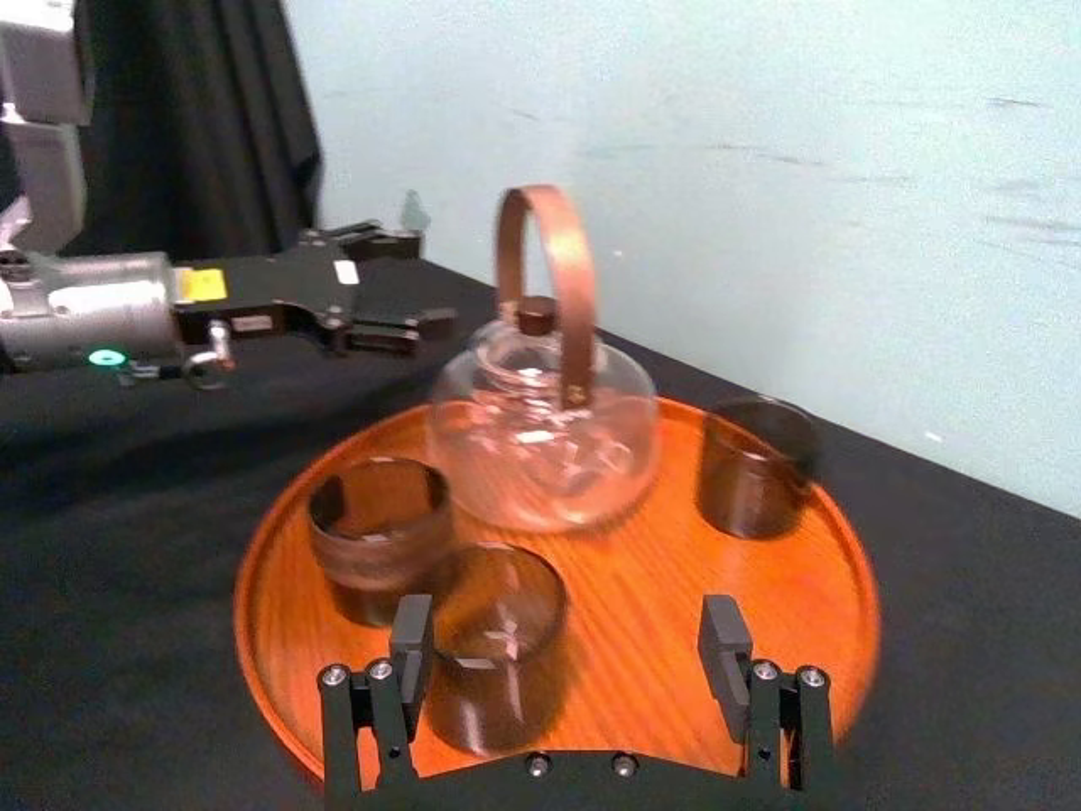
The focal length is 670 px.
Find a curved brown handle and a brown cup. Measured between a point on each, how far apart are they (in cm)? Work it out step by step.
Curved brown handle: pixel (553, 212), depth ≈ 32.6 cm
Brown cup: pixel (380, 514), depth ≈ 37.3 cm
Gap across the image ≈ 18.2 cm
Depth gap = 37.3 − 32.6 = 4.7 cm
Distance = √(gap across the image² + depth gap²) = √(18.2² + 4.7²) = 18.8 cm
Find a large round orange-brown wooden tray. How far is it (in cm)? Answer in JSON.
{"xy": [639, 575], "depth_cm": 35.9}
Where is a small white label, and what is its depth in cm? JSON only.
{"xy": [347, 269], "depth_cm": 39.4}
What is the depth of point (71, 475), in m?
0.462
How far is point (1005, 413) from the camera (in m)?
0.417
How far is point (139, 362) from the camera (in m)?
0.357
